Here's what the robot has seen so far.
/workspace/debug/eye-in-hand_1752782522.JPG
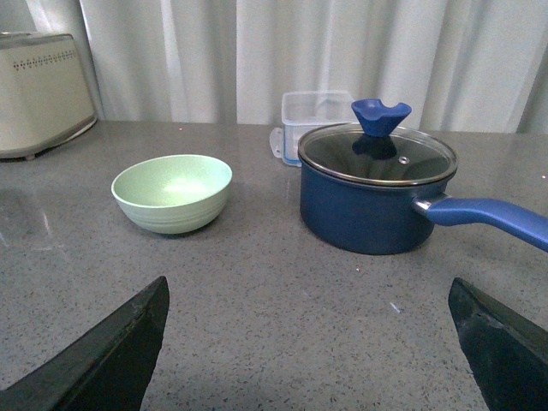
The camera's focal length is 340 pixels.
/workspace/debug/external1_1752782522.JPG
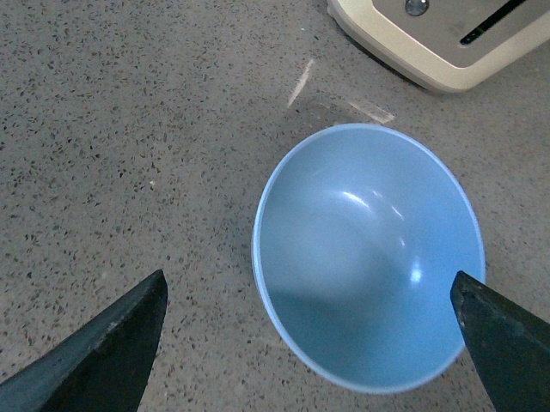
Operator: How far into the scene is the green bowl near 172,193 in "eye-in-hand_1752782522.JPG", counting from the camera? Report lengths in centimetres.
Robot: 44.7
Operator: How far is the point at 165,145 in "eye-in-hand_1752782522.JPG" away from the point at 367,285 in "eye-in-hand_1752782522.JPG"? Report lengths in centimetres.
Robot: 48.4
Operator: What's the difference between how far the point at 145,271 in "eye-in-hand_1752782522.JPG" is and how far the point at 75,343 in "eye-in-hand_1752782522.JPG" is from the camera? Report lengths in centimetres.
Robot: 26.8
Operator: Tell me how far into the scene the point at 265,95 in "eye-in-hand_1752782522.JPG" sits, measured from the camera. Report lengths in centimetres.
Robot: 72.9
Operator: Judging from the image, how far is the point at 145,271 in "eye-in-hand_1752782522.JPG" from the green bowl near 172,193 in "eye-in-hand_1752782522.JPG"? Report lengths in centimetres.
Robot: 13.6
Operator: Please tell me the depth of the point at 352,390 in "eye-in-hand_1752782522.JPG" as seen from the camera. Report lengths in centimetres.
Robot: 23.5
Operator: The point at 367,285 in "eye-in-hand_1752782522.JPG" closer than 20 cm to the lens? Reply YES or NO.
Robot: NO
